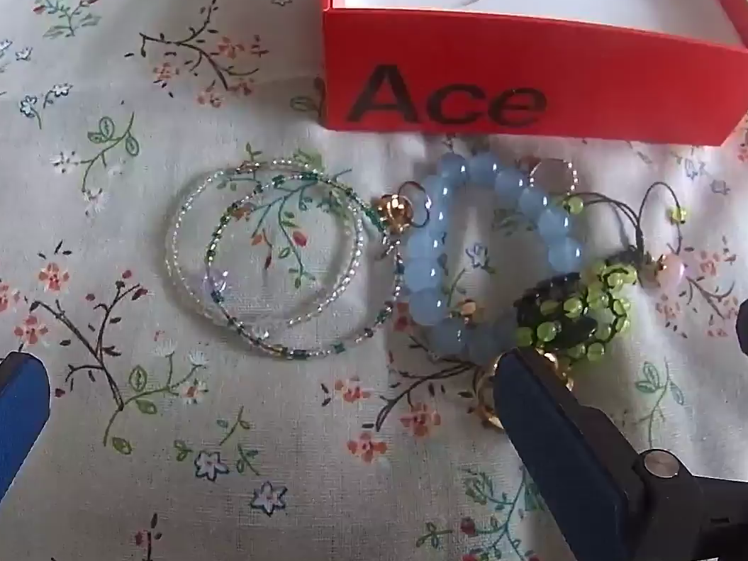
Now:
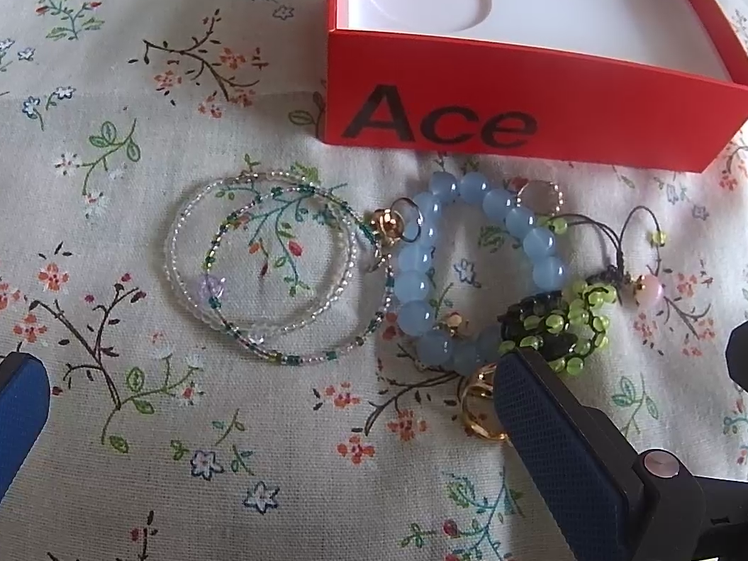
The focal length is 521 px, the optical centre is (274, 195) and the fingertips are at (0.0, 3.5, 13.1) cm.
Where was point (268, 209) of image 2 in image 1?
[270, 199]
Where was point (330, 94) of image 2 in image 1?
[330, 77]
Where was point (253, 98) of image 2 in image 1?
[253, 86]
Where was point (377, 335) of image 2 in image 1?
[387, 326]
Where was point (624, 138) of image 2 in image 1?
[638, 112]
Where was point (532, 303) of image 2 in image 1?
[549, 286]
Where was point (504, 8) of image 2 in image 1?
out of view
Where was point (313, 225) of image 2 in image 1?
[317, 213]
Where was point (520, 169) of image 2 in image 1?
[533, 147]
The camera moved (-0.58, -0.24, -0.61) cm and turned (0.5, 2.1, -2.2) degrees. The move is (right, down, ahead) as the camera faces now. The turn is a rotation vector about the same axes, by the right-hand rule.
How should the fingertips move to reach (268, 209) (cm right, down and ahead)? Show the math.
Same point in image 1: (270, 199)
Lens distortion: small
Corrected for the turn = (270, 199) rotated by (-0.5, -2.1, 2.2) degrees = (251, 203)
Disparity in x = 251 - 268 = -17 px
Pixels from centre = 251 - 274 = -23 px
Depth = (focal length * move right - pixels from centre * move ahead) / disparity = (521 * (-0.58) - (-23) * (-0.61)) / (-17) = (-302.18 - 14.03) / (-17) = -316.21 / (-17) = 18.6 cm
Right of the camera = (x - centre x) * depth / focal length = (268 - 274) * 18.6 / 521 = -0.2 cm
Down from the camera = (y - centre y) * depth / focal length = (209 - 195) * 18.6 / 521 = 0.5 cm
From the fingertips = (right, down, depth) - fingertips = (-0.2, 0.5, 18.6) - (0.0, 3.5, 13.1) = (-0.2, -3.0, 5.5) cm
Would closing now pinch that exact spot? no
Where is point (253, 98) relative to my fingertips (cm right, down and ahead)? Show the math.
Same point in image 1: (253, 86)
Lens distortion: small
Corrected for the turn = (253, 86) rotated by (-0.5, -2.1, 2.2) degrees = (238, 89)
Disparity in x = 238 - 253 = -15 px
Pixels from centre = 238 - 274 = -36 px
Depth = (focal length * move right - pixels from centre * move ahead) / disparity = (521 * (-0.58) - (-36) * (-0.61)) / (-15) = (-302.18 - 21.96) / (-15) = -324.14 / (-15) = 21.6 cm
Right of the camera = (x - centre x) * depth / focal length = (253 - 274) * 21.6 / 521 = -0.9 cm
Down from the camera = (y - centre y) * depth / focal length = (98 - 195) * 21.6 / 521 = -4.0 cm
From the fingertips = (right, down, depth) - fingertips = (-0.9, -4.0, 21.6) - (0.0, 3.5, 13.1) = (-0.9, -7.5, 8.5) cm
Would closing now pinch that exact spot? no
